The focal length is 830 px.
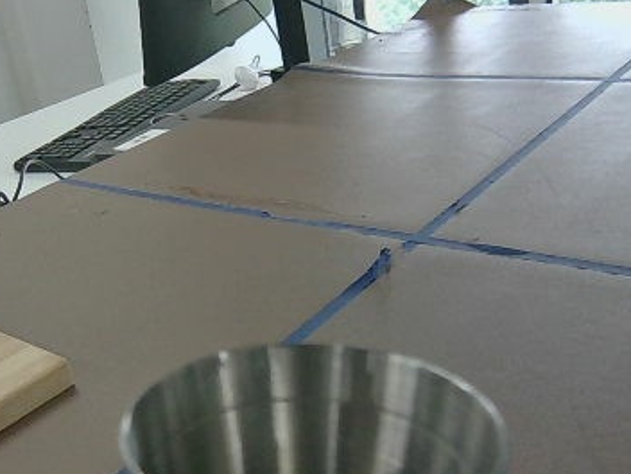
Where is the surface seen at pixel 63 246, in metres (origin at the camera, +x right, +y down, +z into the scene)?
(-0.203, 0.008, 0.656)

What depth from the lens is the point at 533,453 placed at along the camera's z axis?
14.58 inches

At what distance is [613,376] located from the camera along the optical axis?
41.7 cm

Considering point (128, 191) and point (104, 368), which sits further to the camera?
point (128, 191)

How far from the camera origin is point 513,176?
674 mm

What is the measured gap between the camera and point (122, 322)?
0.53 m

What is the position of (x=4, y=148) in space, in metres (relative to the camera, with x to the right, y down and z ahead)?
(-0.521, -0.149, 1.358)

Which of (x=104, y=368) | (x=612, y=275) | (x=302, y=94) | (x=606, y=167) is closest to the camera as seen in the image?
(x=104, y=368)

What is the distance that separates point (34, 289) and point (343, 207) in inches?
9.57

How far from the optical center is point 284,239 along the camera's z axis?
614 millimetres

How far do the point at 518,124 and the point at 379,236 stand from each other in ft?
0.84

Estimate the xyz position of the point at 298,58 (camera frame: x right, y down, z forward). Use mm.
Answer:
(-25, -257, 1208)

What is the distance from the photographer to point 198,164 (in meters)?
0.81

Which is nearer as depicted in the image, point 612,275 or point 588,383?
point 588,383

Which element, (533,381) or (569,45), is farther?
(569,45)

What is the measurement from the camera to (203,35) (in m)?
1.11

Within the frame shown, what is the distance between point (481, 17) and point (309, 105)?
0.45 metres

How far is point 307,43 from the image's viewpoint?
3.914 feet

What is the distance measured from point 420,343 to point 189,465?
1.150ft

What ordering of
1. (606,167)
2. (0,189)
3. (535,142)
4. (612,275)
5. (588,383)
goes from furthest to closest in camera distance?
1. (0,189)
2. (535,142)
3. (606,167)
4. (612,275)
5. (588,383)

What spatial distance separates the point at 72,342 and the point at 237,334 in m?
0.11

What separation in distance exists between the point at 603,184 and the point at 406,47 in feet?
1.88

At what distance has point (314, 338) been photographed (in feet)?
1.57
